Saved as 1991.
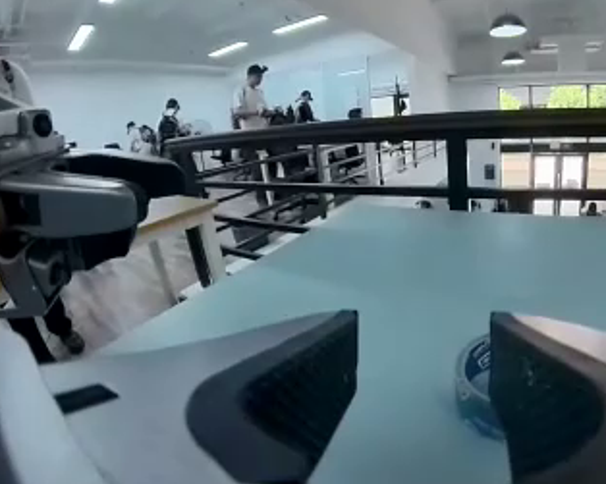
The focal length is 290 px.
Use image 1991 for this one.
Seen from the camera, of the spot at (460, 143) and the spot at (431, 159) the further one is the spot at (431, 159).
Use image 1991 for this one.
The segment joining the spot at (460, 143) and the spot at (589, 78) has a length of 656 cm.
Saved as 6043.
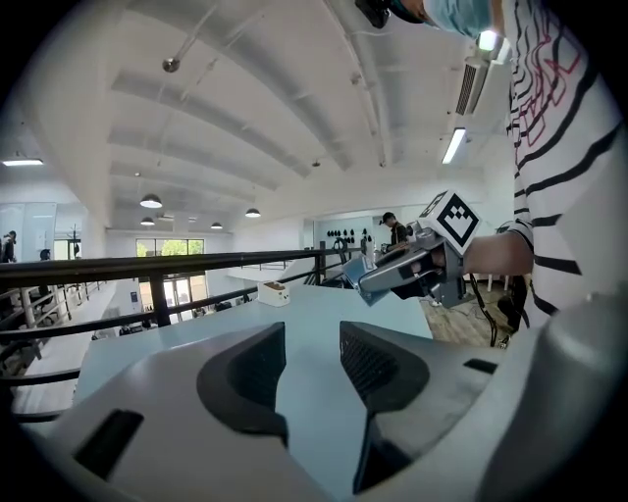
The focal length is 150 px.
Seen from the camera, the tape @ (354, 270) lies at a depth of 23 cm.
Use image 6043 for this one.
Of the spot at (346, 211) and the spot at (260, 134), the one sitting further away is the spot at (346, 211).
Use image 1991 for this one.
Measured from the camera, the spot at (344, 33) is 427 cm away.
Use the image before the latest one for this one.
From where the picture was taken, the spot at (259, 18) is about 450 cm away.
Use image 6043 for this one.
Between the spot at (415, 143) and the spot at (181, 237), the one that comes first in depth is the spot at (415, 143).
